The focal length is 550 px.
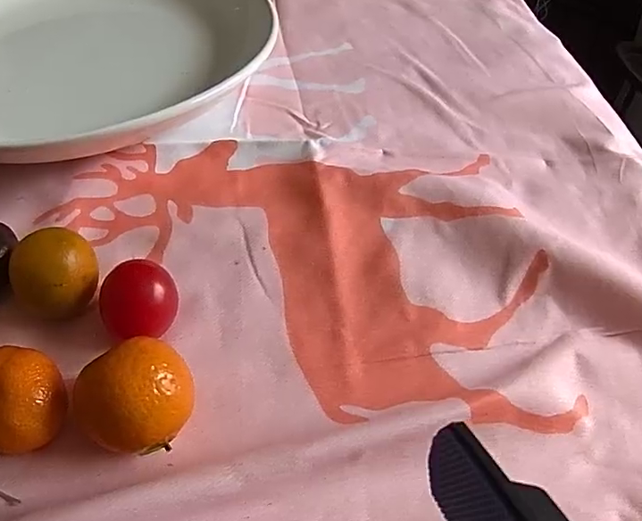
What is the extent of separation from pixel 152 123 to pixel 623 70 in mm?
1288

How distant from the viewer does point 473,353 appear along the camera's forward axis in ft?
0.732

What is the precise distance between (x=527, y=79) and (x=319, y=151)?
0.189m

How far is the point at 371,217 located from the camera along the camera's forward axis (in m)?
0.260

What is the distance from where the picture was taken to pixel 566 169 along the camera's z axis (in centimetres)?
30.9

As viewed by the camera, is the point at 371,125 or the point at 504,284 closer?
the point at 504,284

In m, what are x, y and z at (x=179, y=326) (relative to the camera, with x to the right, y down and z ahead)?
(-0.056, 0.026, 0.212)

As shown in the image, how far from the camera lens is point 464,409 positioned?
0.194m

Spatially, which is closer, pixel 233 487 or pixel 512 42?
pixel 233 487

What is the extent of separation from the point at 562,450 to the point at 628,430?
0.039 metres

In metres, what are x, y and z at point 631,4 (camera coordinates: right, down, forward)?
(0.925, -0.707, 1.263)

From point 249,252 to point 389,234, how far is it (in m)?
0.066

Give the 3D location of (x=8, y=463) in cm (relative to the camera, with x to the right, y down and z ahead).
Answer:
(-10.8, 7.3, 16.2)

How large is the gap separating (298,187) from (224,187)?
0.118ft

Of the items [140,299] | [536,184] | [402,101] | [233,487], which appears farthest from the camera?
[402,101]

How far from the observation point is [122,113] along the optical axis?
0.921ft

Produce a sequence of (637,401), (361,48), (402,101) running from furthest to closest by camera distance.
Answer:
(361,48), (402,101), (637,401)

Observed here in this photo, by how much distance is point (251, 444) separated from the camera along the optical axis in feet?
0.606

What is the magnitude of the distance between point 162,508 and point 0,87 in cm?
27.0

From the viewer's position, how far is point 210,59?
12.67 inches

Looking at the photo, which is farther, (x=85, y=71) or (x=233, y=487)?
(x=85, y=71)

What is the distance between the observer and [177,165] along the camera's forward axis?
26.9 cm

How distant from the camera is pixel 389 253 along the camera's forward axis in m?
0.249
